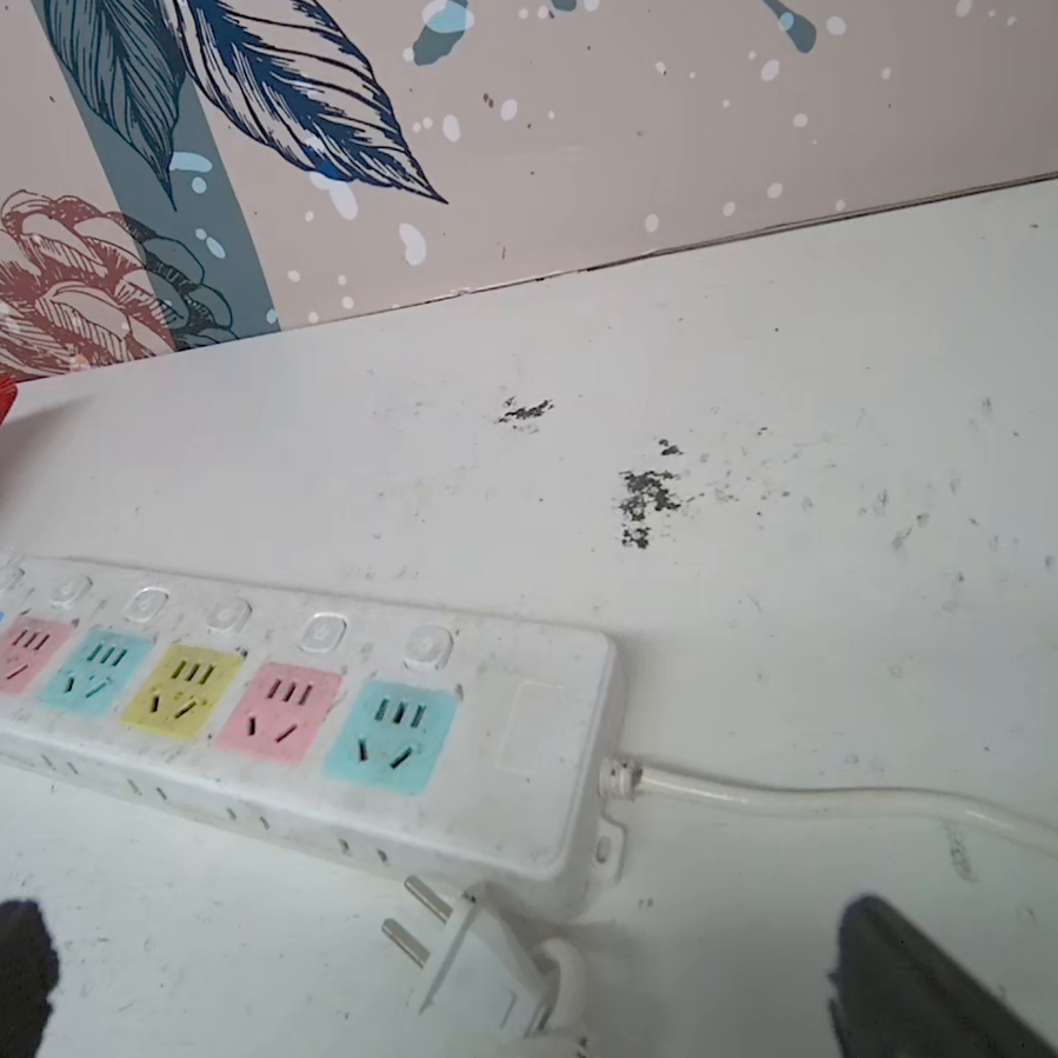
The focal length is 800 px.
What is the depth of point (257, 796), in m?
0.241
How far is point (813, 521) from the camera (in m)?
0.310
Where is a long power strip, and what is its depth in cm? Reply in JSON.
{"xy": [246, 720], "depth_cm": 26.2}
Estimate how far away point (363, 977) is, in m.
0.223
